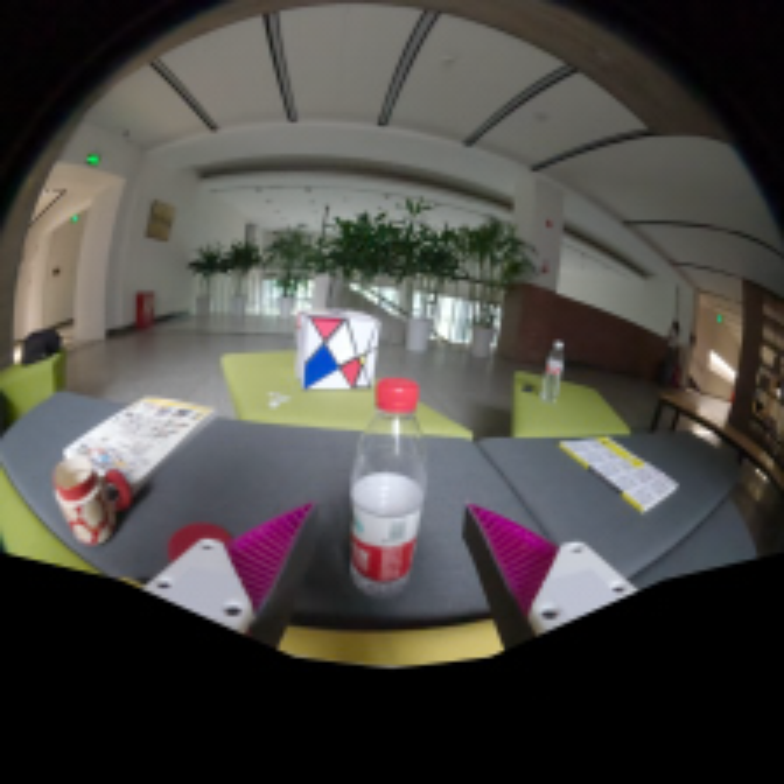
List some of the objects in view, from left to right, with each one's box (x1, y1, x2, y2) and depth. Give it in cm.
1. red fire extinguisher box: [136, 290, 154, 329], 351.2 cm
2. red round coaster: [168, 522, 231, 564], 29.8 cm
3. green potted plant: [189, 242, 224, 315], 489.2 cm
4. green ottoman: [220, 350, 472, 441], 82.9 cm
5. green potted plant: [224, 242, 262, 315], 505.9 cm
6. green potted plant: [266, 228, 318, 318], 524.9 cm
7. colorful geometric paper bag: [298, 312, 382, 388], 81.9 cm
8. green potted plant: [326, 214, 396, 284], 328.9 cm
9. clear plastic bottle: [350, 378, 427, 598], 22.7 cm
10. green potted plant: [396, 200, 458, 354], 360.7 cm
11. green potted plant: [455, 217, 536, 357], 364.5 cm
12. green ottoman: [511, 371, 630, 438], 100.7 cm
13. clear plastic bottle: [539, 340, 564, 402], 103.6 cm

